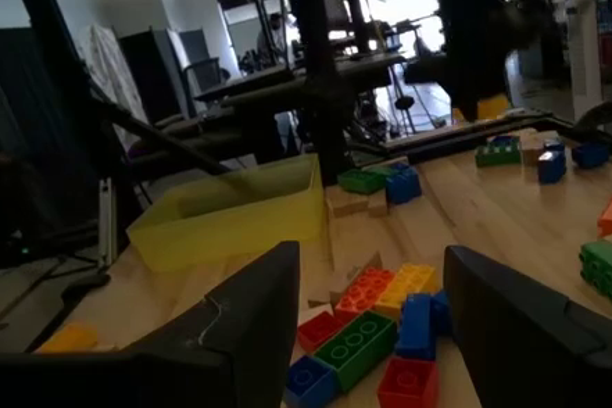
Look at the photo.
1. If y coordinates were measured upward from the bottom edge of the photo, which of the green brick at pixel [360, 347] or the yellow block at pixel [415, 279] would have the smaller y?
the green brick
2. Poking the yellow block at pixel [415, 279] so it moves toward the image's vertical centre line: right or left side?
right
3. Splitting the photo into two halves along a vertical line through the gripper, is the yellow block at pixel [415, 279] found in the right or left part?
right
